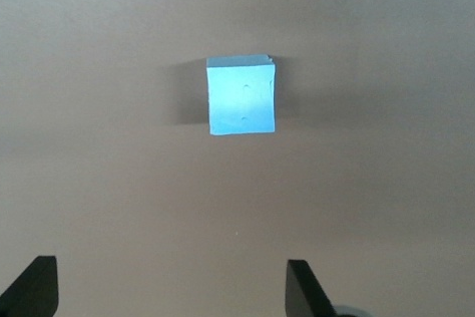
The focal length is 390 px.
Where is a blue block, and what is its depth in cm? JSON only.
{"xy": [243, 95], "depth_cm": 33.9}
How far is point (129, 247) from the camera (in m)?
0.467
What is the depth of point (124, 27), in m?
0.380
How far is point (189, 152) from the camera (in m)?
0.424
